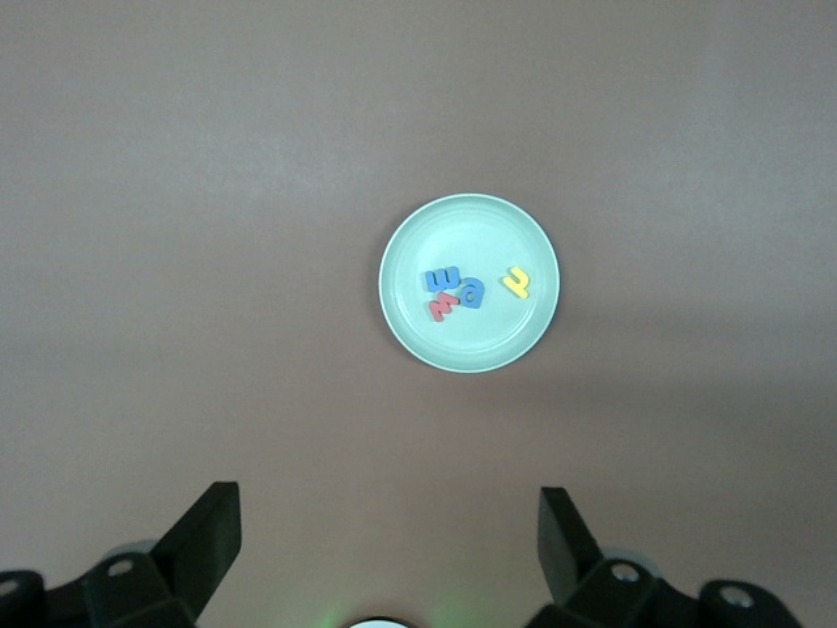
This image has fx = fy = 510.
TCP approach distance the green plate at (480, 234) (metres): 0.420
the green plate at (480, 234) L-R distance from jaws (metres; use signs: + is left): -0.075
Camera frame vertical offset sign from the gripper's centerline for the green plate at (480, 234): up
